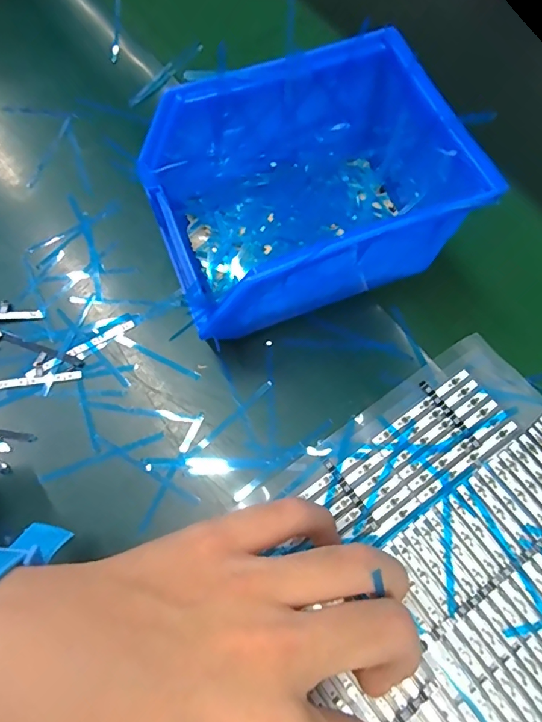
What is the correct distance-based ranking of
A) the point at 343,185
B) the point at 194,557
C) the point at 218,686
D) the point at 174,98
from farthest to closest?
1. the point at 343,185
2. the point at 174,98
3. the point at 194,557
4. the point at 218,686

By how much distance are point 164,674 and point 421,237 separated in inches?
7.68

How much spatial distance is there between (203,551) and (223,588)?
0.052ft

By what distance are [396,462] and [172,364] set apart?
12.3cm

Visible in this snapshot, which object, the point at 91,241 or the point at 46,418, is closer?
the point at 46,418

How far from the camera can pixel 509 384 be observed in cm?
23.9

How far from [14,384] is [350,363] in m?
0.174

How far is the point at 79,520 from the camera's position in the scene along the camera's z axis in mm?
212

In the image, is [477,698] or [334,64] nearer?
[477,698]

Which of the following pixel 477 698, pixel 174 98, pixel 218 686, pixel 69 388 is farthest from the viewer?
pixel 69 388

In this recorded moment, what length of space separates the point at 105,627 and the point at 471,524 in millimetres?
159

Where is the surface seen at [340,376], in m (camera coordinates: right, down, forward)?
(0.036, 0.008, 0.237)

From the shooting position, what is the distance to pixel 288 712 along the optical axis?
13.0 cm

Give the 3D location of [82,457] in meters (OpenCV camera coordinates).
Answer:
(-0.092, 0.047, 0.223)

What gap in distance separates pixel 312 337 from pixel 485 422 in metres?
0.095

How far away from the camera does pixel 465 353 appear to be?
0.242m

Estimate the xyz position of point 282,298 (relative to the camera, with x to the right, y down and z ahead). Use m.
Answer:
(0.006, -0.030, 0.218)

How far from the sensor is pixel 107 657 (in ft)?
0.419

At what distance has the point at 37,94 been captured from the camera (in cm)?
31.0

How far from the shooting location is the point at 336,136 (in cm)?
25.9

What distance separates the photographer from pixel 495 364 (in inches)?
9.65

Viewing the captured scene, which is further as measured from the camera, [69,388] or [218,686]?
[69,388]

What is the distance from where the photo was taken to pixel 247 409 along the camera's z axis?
23.2 centimetres
